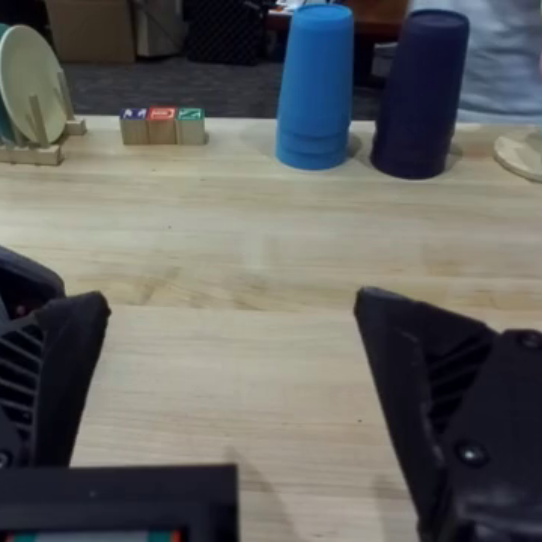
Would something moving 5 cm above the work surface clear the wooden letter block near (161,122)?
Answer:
Yep
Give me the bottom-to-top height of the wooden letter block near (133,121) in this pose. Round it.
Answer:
Roughly 3 cm
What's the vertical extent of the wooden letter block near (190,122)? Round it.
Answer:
Roughly 3 cm
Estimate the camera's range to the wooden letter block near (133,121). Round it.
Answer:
Roughly 58 cm
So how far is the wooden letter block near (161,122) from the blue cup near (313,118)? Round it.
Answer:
Roughly 16 cm
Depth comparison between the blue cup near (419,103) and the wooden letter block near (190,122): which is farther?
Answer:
The wooden letter block
